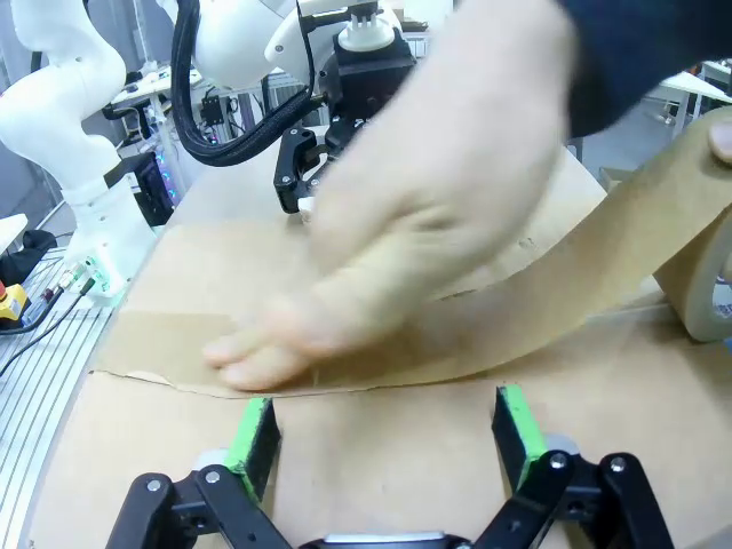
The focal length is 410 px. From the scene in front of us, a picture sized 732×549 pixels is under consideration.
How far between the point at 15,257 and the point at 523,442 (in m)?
1.227

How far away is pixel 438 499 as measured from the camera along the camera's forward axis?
0.412 ft

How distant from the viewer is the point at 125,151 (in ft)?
9.864

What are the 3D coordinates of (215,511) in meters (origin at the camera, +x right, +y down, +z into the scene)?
(-0.037, 0.055, 0.085)

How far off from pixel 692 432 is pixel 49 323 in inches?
31.52

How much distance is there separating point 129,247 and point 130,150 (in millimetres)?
3132

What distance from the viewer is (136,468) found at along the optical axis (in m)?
0.134

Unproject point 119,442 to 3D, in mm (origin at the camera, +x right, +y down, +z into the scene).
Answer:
(-103, 66, 143)

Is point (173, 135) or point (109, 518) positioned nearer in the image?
point (109, 518)

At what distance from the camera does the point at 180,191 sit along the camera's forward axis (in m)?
2.003

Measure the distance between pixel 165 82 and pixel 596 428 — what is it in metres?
2.081

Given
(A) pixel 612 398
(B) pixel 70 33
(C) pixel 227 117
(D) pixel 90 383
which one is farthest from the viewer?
(C) pixel 227 117

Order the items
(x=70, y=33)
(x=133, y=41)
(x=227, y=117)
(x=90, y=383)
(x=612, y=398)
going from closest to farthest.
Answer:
(x=612, y=398) < (x=90, y=383) < (x=70, y=33) < (x=227, y=117) < (x=133, y=41)

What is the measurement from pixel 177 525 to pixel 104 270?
0.613 metres

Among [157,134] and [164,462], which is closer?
[164,462]

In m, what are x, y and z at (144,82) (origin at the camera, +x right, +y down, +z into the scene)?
(-1.126, -1.020, 1.714)

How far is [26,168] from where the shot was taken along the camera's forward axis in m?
2.170

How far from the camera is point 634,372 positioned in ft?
0.481

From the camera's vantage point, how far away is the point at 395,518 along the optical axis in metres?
0.123

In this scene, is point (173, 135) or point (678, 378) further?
point (173, 135)

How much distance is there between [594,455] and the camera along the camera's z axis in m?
0.124

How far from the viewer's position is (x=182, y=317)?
0.712ft

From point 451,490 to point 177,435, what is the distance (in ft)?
0.348
